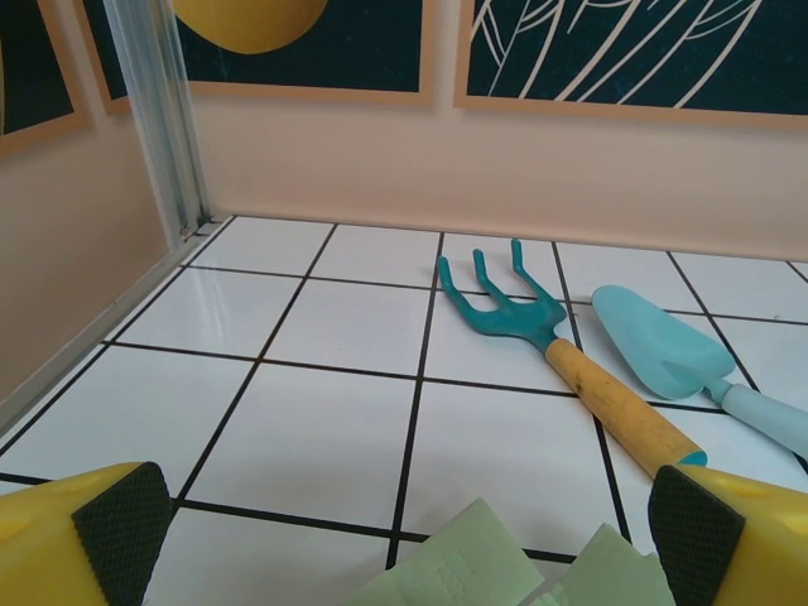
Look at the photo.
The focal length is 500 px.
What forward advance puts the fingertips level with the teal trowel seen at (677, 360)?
Approximately 185 mm.
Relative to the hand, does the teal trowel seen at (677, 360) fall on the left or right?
Right.
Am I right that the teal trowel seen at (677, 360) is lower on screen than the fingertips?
No.
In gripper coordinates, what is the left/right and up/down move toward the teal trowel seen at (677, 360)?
Right by 163 mm, down by 90 mm.
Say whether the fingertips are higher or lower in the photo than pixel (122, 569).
Higher.
